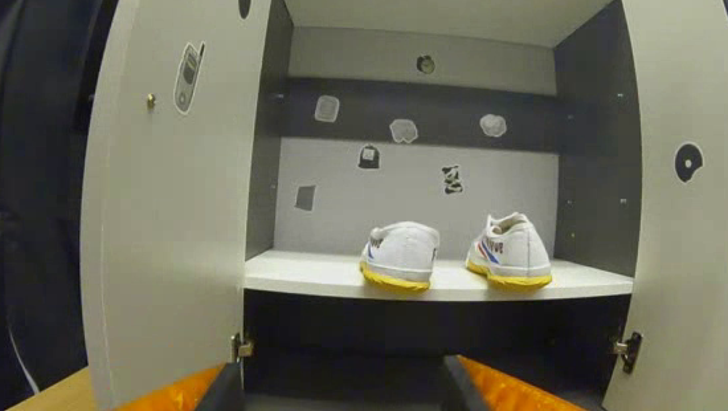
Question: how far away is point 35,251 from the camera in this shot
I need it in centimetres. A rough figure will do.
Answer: 80 centimetres from the camera.

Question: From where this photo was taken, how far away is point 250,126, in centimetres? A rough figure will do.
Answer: Point 250,126 sits about 41 centimetres away.

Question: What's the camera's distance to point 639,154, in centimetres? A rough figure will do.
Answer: Somewhere near 44 centimetres.

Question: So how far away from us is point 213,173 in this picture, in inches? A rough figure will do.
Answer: Its depth is about 13 inches.

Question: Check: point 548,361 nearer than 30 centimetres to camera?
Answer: no

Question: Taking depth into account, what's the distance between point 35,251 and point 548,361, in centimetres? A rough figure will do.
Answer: My estimate is 113 centimetres.

